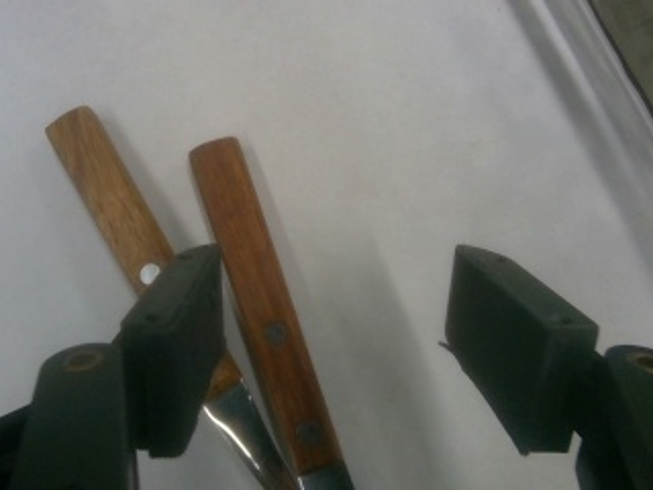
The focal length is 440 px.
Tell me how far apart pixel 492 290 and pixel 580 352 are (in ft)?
0.063

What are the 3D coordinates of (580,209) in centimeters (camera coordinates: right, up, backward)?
(8.0, 1.1, -14.6)

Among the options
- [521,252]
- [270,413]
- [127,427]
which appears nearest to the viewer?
[127,427]

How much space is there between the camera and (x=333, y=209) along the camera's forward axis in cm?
14.2

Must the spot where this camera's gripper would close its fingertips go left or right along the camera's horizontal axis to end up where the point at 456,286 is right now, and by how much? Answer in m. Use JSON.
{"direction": "right", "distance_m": 0.028}

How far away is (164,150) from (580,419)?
0.131 metres

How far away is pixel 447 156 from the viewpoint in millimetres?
147

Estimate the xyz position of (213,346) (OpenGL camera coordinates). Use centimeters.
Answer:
(-2.3, -2.1, -8.9)

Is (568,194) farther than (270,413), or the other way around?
(568,194)

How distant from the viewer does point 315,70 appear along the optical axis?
0.493 feet

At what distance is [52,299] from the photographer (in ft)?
0.437

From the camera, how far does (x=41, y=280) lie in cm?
13.4

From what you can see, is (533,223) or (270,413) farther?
(533,223)

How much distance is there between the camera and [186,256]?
9.2 centimetres

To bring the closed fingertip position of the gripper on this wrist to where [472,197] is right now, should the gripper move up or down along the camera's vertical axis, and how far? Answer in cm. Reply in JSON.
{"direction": "up", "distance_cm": 2.4}

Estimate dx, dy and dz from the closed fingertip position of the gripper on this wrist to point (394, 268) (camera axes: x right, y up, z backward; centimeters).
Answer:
(2.0, 0.1, -2.7)

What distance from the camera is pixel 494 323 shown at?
0.278 ft

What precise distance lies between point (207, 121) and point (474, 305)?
10.3cm

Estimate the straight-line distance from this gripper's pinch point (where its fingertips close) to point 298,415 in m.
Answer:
0.037

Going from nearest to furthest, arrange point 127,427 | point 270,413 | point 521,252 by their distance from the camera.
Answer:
1. point 127,427
2. point 270,413
3. point 521,252

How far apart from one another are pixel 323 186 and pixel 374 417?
0.072m

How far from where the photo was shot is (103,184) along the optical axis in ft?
0.421

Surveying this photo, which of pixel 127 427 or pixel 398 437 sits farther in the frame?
pixel 398 437

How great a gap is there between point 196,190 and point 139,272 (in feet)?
0.110

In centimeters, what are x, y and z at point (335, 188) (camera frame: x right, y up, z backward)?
(0.3, 1.8, -14.4)

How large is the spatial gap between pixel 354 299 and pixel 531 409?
69mm

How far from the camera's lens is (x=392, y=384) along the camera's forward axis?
13.4 cm
